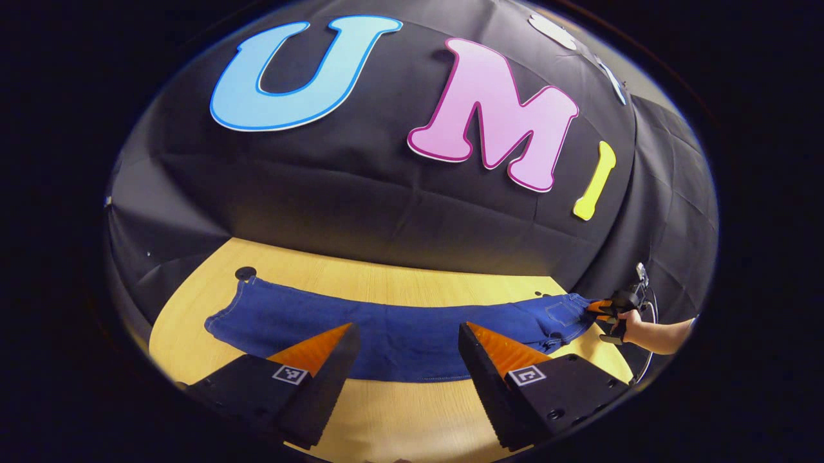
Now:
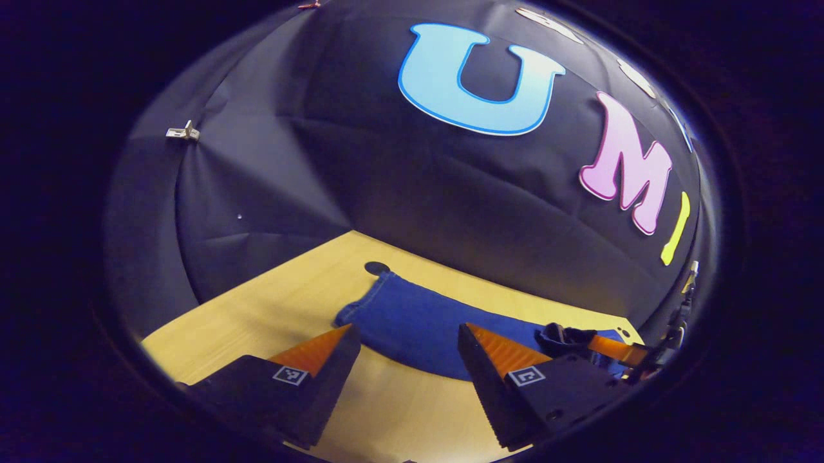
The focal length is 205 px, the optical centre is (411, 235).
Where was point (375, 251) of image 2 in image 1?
[247, 254]
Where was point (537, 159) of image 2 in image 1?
[349, 137]
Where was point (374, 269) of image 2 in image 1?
[244, 275]
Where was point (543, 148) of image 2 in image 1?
[357, 122]
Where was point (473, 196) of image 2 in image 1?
[297, 190]
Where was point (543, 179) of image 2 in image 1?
[361, 155]
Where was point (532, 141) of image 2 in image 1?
[343, 119]
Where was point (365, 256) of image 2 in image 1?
[238, 263]
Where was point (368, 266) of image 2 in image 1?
[238, 273]
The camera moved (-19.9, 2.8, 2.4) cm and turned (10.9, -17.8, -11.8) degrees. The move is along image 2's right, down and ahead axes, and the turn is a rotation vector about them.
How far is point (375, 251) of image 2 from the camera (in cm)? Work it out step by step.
Match in image 1: (247, 254)
Lens distortion: too large to triangulate
Estimated depth ≈ 45.4 cm
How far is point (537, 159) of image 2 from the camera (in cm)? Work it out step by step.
Match in image 1: (349, 137)
Lens distortion: too large to triangulate
Estimated depth ≈ 29.9 cm
